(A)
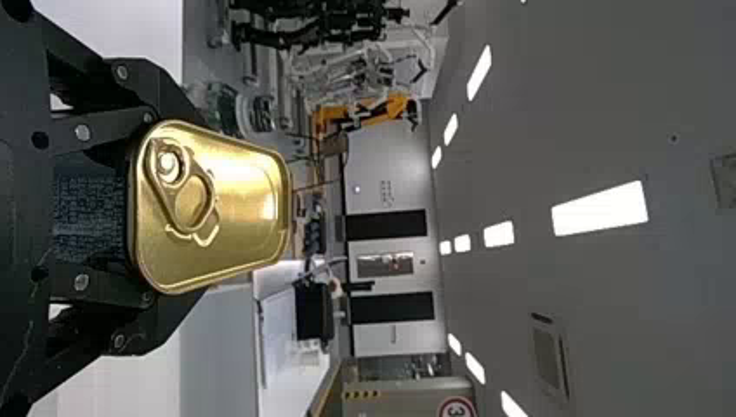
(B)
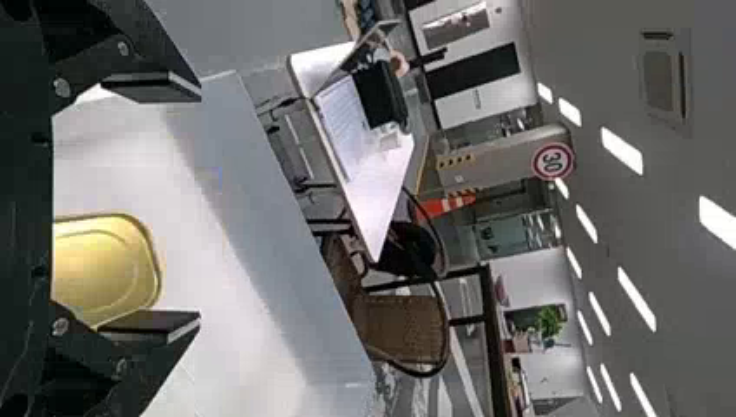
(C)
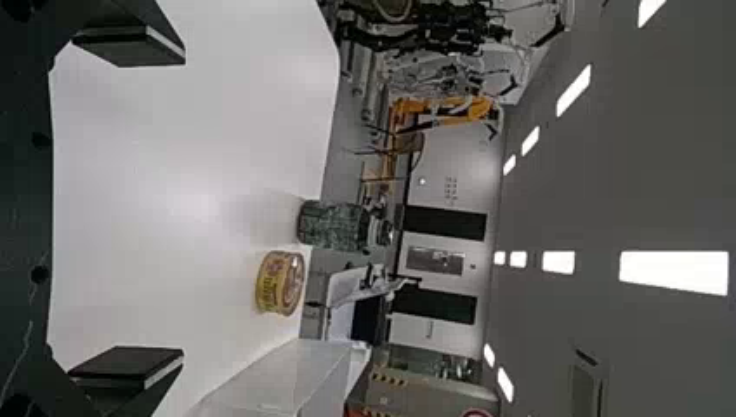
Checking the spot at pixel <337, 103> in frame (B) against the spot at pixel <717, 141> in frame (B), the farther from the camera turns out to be the spot at pixel <717, 141> in frame (B).
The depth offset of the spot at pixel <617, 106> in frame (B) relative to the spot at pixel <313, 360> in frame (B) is 4.1 m.
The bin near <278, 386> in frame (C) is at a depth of 0.4 m.
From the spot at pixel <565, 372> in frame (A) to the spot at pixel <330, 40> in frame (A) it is 3.6 m.
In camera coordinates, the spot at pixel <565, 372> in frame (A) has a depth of 3.5 m.
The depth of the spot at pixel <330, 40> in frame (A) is 3.0 m.
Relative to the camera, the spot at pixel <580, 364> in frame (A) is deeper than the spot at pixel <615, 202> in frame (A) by 0.6 m.
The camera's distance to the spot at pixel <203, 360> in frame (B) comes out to 0.3 m.
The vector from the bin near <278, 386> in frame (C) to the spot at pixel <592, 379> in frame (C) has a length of 4.2 m.
